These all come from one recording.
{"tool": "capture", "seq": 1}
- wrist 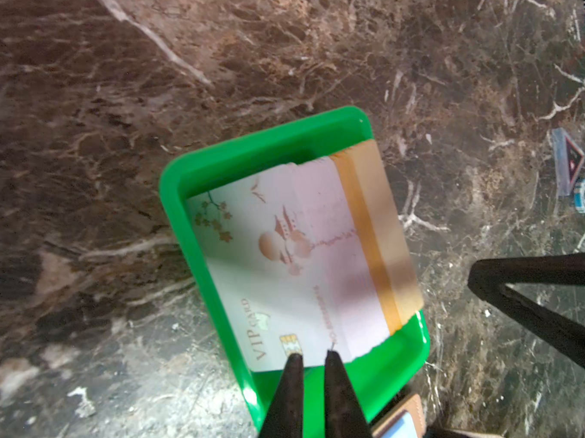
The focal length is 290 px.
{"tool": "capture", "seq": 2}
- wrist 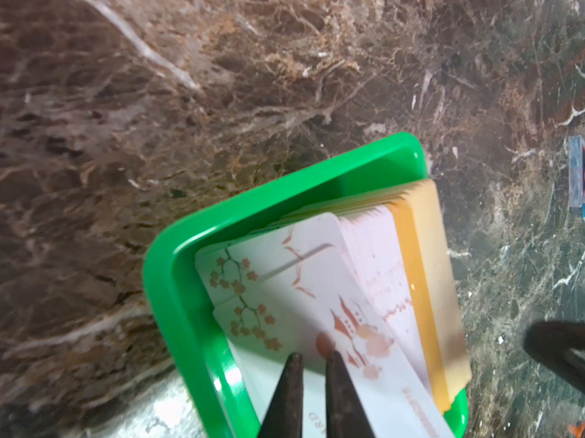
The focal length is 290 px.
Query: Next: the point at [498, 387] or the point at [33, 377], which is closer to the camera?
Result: The point at [33, 377]
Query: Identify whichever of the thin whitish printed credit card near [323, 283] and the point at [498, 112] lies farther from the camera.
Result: The point at [498, 112]
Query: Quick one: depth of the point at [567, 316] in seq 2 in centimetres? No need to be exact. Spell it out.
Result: Thirty-one centimetres
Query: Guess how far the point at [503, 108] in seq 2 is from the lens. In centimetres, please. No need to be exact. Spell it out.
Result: Twenty-one centimetres
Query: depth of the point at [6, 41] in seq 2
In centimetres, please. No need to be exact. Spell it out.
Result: Eight centimetres
